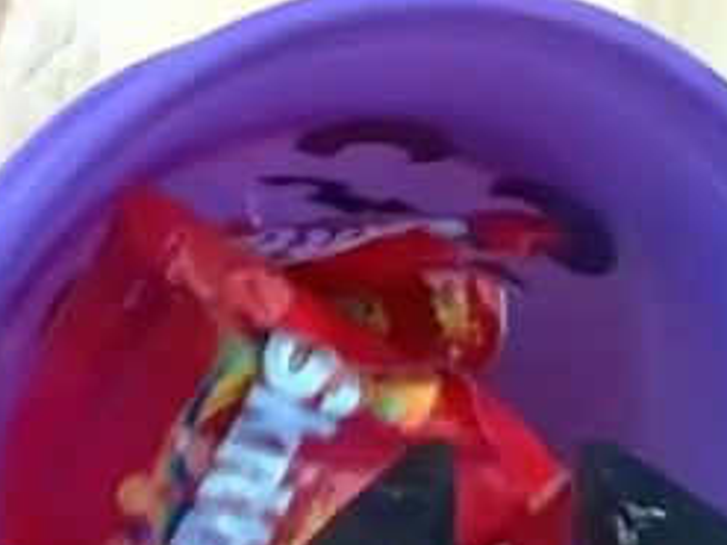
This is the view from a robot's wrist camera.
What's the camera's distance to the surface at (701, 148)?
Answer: 5.9 in
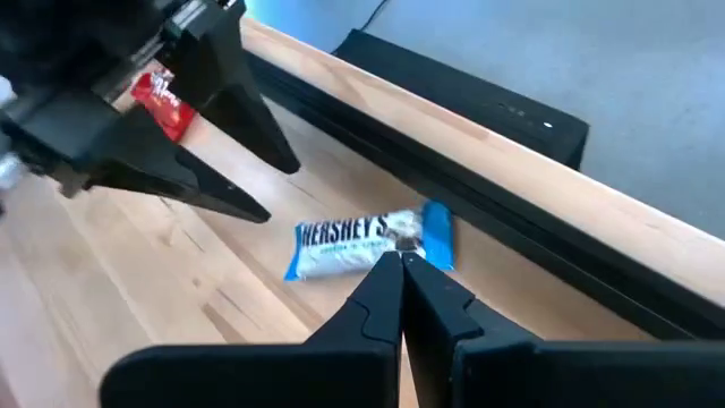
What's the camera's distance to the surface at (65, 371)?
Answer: 11.2 in
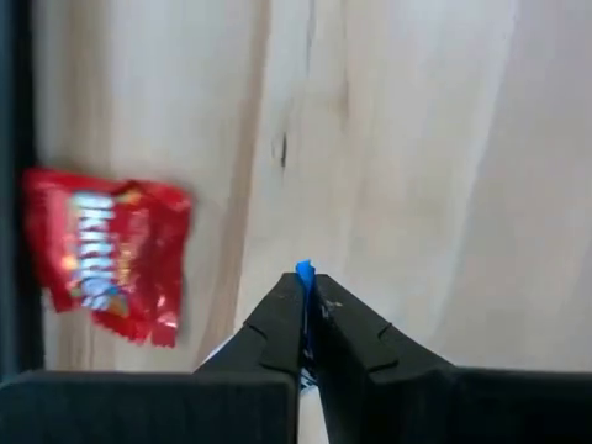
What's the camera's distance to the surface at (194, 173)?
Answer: 6.5 in
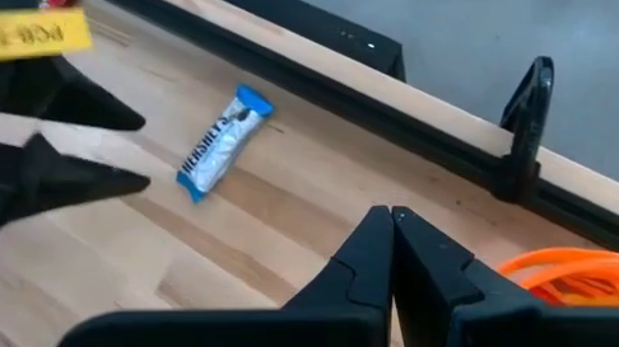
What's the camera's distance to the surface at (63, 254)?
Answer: 14.0 in
